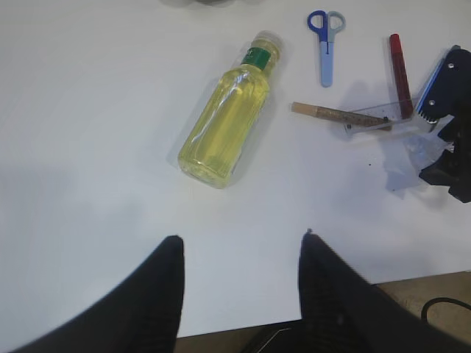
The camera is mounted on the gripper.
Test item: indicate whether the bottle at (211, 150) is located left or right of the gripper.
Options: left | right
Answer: left
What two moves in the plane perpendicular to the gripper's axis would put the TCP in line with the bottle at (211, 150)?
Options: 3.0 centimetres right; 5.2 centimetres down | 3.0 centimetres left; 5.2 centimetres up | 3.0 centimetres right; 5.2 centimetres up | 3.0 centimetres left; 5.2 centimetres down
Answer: 3.0 centimetres left; 5.2 centimetres down
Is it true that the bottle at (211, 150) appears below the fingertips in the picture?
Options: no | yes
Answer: no
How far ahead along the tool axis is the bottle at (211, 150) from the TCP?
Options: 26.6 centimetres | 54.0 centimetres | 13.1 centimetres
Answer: 26.6 centimetres
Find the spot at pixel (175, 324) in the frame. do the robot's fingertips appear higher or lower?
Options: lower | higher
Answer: higher
